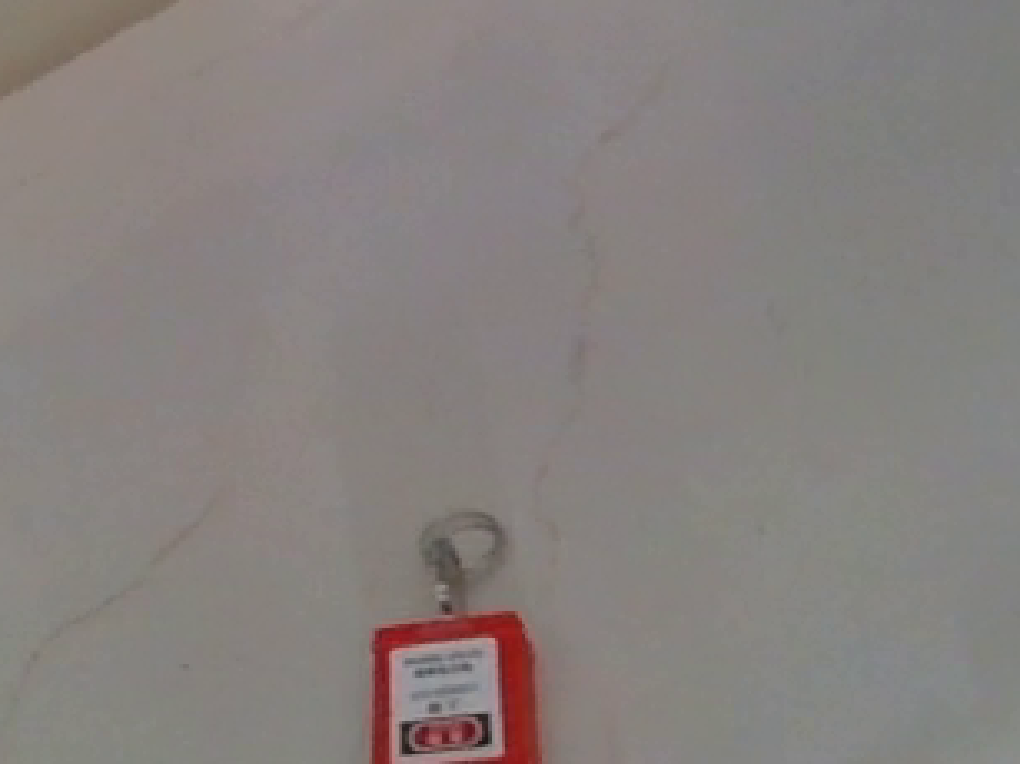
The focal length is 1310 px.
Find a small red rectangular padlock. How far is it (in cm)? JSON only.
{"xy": [453, 722], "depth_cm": 31.3}
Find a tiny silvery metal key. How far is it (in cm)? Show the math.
Position in the image: (460, 556)
Opposite edges: (425, 570), (501, 547)
Apparent size = √((501 - 425)² + (570 - 547)²) = 79 px
Real size ≈ 2.3 cm
Distance = focal length · real size / apparent size = 1310 · 2.3 / 79 = 38.1 cm
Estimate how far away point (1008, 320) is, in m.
0.368
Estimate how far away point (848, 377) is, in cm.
37.0
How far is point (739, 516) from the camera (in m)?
0.351
